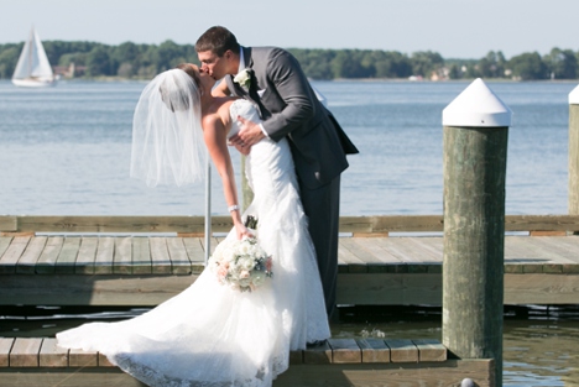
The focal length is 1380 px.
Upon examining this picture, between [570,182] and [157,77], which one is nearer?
[157,77]

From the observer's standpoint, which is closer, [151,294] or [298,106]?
[298,106]

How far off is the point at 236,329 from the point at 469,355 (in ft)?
4.04

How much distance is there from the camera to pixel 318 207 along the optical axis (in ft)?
22.3

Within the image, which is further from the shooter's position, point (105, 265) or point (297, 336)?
point (105, 265)

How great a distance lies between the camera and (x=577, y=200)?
507 inches

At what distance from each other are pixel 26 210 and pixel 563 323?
1466cm

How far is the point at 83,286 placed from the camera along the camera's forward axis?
34.3ft

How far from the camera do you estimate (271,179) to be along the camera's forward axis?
6.71 meters

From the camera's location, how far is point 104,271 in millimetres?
10447

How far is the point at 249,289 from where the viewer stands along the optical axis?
21.7 ft

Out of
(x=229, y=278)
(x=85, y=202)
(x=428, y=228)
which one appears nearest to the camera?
(x=229, y=278)

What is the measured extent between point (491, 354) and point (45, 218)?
6355 millimetres

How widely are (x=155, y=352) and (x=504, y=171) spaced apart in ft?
6.44

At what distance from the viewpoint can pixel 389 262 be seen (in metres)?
10.8

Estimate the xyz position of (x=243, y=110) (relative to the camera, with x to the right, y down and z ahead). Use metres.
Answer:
(-0.23, -0.40, 6.73)

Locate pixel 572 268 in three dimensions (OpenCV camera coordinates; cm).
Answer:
(218, 59, 1083)

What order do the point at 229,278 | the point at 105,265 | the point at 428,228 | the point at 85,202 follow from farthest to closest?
the point at 85,202 → the point at 428,228 → the point at 105,265 → the point at 229,278

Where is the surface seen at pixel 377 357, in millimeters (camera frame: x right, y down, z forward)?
(441, 822, 6913)

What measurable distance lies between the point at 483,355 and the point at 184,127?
6.25 ft

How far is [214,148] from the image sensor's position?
264 inches

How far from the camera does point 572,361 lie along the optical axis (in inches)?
400

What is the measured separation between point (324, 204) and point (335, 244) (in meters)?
0.27
